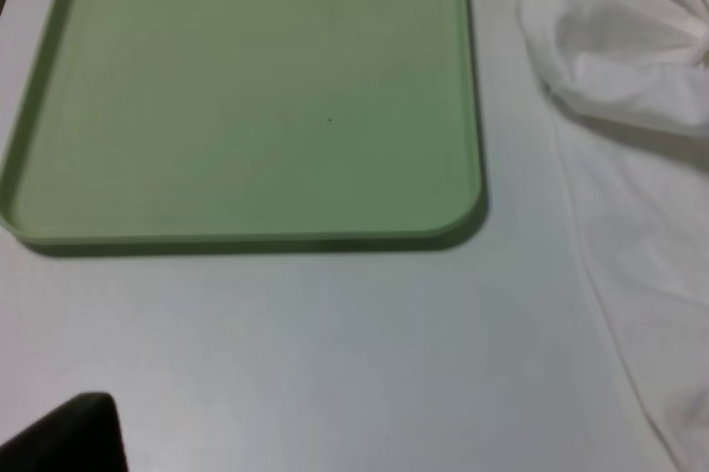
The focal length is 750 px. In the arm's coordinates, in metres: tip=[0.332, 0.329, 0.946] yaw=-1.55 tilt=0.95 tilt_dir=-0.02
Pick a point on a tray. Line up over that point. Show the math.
Tray: pixel (250, 101)
Spot straight below the gripper: below the image
Offset right in the image ≈ -0.080 m
Offset up in the image ≈ 0.272 m
Image right, in the arm's axes = (cos(yaw), sin(yaw)) = (cos(-1.55), sin(-1.55)) = (0.021, -1.000)
Image up, in the arm's axes = (-sin(yaw), cos(yaw)) = (1.000, 0.021)
Move = offset right × image right + offset up × image up = -0.080 × (0.021, -1.000) + 0.272 × (1.000, 0.021) = (0.270, 0.086) m
New position = tip + move = (0.332, 0.329) + (0.270, 0.086) = (0.602, 0.415) m
Distance to move = √(0.270² + 0.086²) = 0.283 m
Lined up before the move (within 0.02 m)? 0.283 ≥ 0.02, so no
